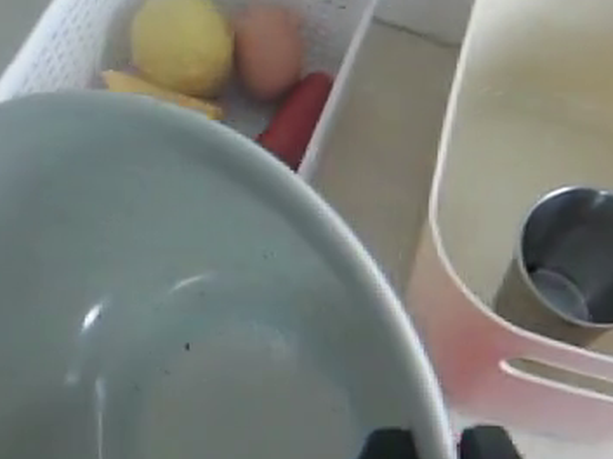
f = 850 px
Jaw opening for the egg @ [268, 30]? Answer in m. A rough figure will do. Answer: About 0.04 m
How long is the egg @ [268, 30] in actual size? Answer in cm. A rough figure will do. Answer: About 6 cm
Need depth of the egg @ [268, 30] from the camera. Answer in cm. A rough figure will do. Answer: About 50 cm
